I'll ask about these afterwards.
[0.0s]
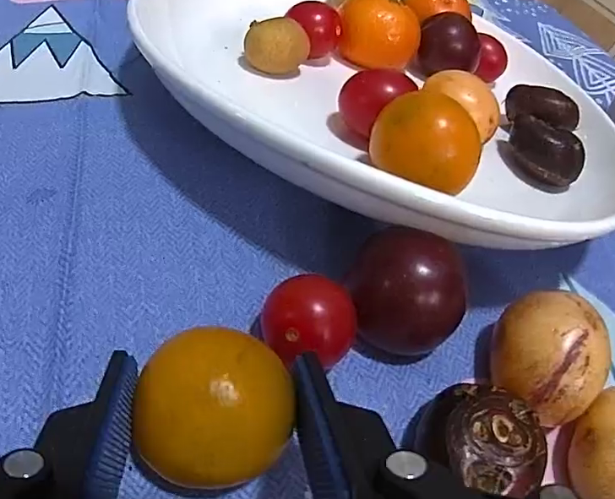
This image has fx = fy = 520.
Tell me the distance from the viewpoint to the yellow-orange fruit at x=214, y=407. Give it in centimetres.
Estimated at 10.0 centimetres.

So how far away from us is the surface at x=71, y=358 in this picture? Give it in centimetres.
The camera is 13.0 centimetres from the surface at x=71, y=358.

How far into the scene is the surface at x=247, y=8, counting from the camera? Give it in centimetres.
Maybe 27.4 centimetres.

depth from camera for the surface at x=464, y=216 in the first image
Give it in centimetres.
Approximately 14.0 centimetres.

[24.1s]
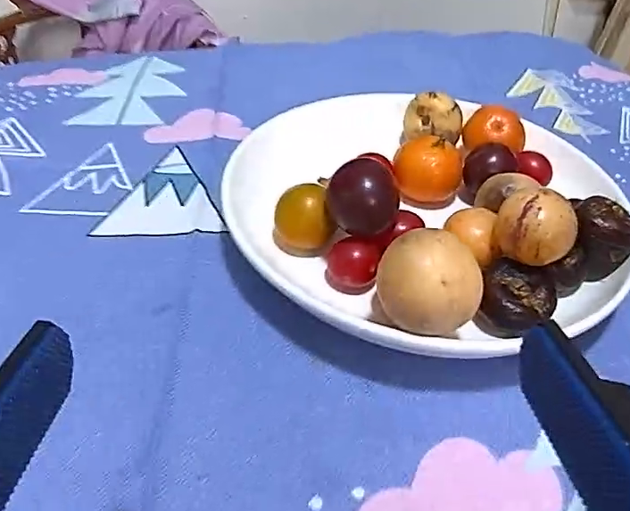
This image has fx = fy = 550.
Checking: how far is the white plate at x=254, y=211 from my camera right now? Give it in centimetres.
The depth is 31.6 centimetres.

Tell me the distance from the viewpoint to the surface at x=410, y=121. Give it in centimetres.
The depth is 38.6 centimetres.

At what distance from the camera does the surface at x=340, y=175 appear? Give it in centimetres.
Its depth is about 26.8 centimetres.

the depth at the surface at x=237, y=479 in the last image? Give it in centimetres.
Estimated at 21.2 centimetres.

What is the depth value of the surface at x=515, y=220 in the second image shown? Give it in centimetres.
I'd estimate 26.0 centimetres.

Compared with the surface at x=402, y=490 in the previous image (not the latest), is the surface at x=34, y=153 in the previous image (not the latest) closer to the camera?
No

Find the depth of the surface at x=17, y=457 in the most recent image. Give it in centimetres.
That's 8.1 centimetres.

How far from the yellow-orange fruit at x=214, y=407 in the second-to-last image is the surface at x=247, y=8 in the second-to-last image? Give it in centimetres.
The distance is about 24.3 centimetres.

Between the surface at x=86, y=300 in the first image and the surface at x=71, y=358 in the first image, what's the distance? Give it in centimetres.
About 2.0 centimetres apart.

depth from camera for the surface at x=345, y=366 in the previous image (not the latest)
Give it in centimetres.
Around 15.4 centimetres.

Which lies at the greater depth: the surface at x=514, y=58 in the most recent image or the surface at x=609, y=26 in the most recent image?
I'd go with the surface at x=609, y=26 in the most recent image.

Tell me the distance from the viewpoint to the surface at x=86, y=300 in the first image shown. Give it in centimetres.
14.3 centimetres from the camera.

